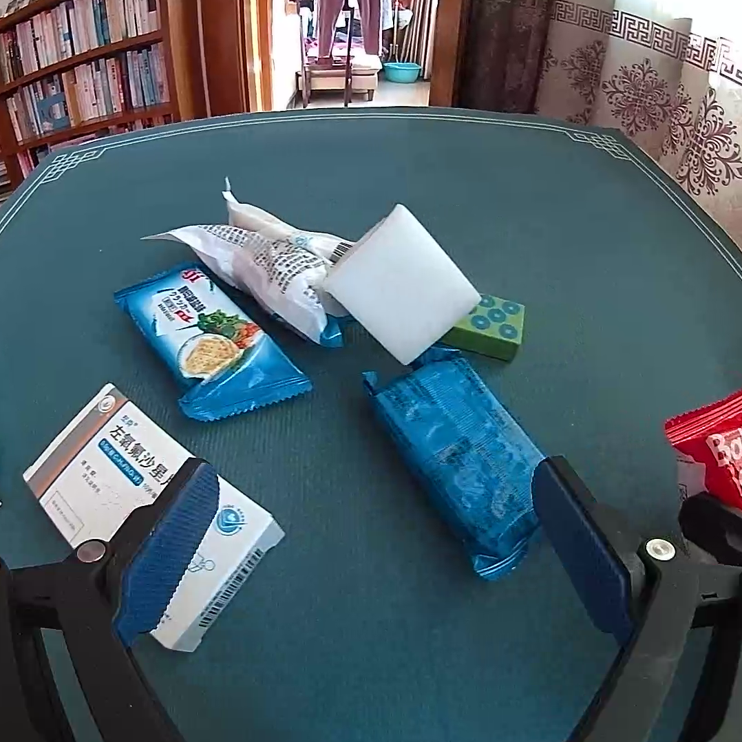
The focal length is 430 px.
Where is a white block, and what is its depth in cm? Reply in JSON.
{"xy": [403, 289], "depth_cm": 16.4}
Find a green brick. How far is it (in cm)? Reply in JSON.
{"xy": [491, 329], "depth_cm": 20.1}
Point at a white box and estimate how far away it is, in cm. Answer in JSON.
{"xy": [113, 460], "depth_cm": 13.9}
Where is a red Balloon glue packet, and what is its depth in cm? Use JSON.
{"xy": [732, 453], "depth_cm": 10.1}
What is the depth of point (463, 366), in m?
0.174
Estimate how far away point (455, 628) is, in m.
0.125
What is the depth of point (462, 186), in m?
0.321
